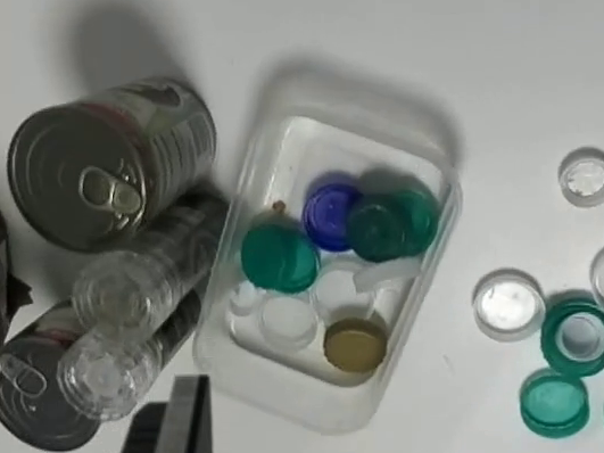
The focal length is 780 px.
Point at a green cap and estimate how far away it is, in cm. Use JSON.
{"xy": [554, 394], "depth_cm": 47.2}
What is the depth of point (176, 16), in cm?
44.3
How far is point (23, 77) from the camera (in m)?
0.483
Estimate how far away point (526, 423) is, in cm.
48.1
